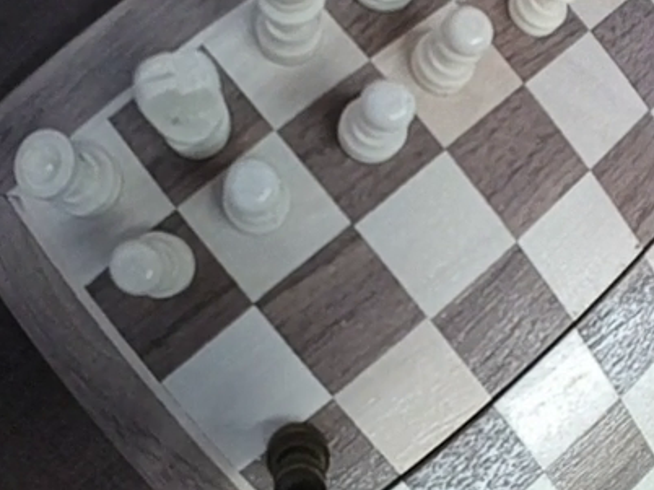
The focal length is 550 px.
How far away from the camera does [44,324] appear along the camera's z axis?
12.5 centimetres

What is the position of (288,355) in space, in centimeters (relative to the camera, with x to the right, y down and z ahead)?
(-0.9, 2.7, 13.0)

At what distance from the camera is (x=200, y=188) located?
130mm

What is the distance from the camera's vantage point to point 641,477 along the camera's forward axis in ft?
0.456

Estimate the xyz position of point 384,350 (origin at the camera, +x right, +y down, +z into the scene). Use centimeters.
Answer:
(1.4, 2.6, 13.2)

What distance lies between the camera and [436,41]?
4.64 inches

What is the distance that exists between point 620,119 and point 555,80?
0.076ft

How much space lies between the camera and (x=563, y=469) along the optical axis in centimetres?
13.6

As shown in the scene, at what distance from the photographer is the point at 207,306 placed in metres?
0.129

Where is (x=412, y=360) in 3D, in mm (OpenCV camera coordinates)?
(21, 29, 133)

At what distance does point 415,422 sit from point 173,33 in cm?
11.7

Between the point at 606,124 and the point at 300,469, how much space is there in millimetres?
121

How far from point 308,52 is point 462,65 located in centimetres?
3.7

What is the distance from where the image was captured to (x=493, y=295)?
0.443 feet

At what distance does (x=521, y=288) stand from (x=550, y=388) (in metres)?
0.029

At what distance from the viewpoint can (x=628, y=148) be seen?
140mm

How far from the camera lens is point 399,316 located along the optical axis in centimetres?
13.3

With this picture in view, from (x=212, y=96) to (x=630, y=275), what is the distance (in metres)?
0.120
